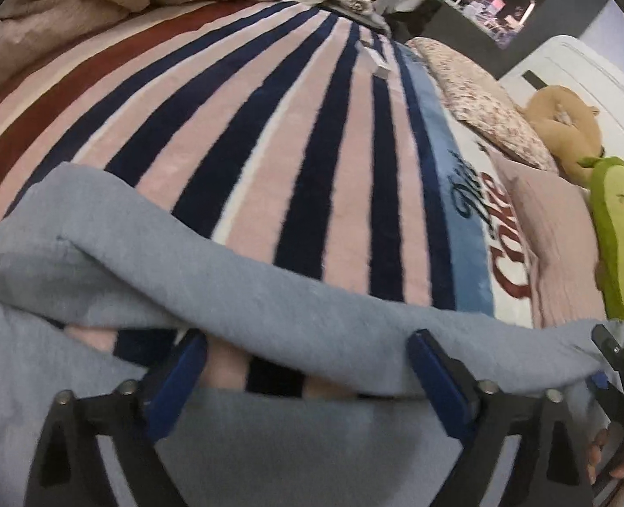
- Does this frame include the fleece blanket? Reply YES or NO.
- YES
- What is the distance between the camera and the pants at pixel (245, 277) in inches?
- Roughly 4.7 inches.
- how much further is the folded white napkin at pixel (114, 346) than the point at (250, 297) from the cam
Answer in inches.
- I can't answer that: there isn't a folded white napkin in the photo.
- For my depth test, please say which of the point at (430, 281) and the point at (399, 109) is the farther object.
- That's the point at (399, 109).
